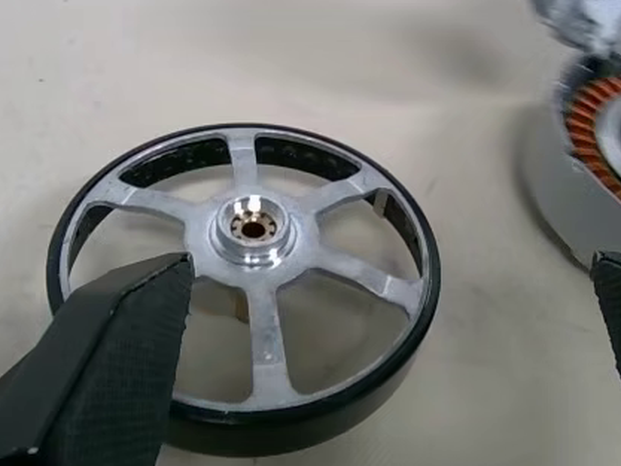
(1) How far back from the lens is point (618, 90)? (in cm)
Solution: Roughly 18.0 centimetres
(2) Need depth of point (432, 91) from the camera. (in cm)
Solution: Roughly 20.8 centimetres
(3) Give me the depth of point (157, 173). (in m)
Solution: Roughly 0.150 metres
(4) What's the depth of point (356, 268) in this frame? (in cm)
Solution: Roughly 12.6 centimetres
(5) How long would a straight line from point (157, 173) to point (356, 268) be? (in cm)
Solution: Roughly 5.9 centimetres
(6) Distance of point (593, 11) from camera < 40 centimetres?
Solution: Yep
